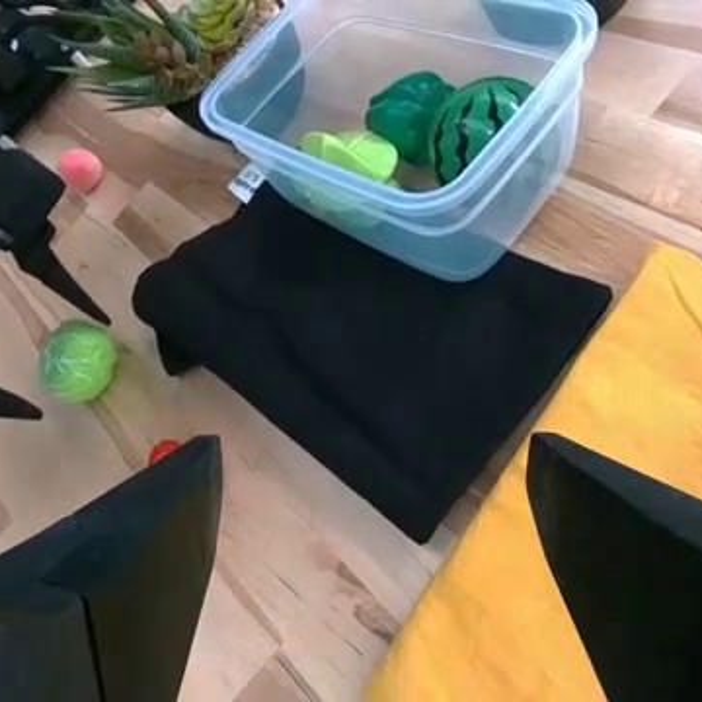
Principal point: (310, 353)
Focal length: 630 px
Q: In inches, what is the displacement from the camera's optical center to the dark-striped green melon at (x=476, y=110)? Use the axes x right, y down, z forward.
A: 2.8, -4.4, 11.3
